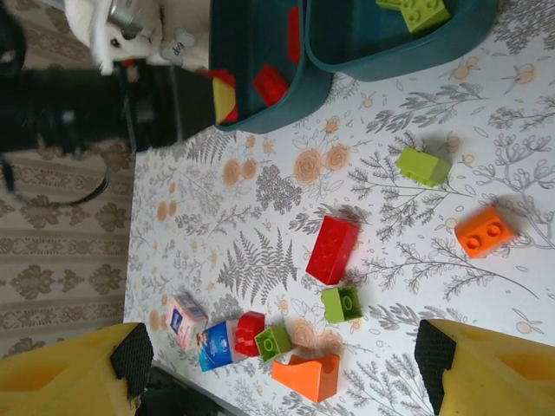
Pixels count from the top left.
From the camera's view, to catch the green lego at (x=421, y=166) before it topples sideways into the orange lego at (x=313, y=377), put the support on its right or left side?
Answer: Left.
To keep clear of the green lego at (x=421, y=166), which way should the gripper head, right or left, from the camera's view?
Answer: Left.
With y measured upward from the image's bottom edge, is the y of the green lego at (x=421, y=166) less than the y of the orange lego at (x=313, y=377)?
Answer: No.
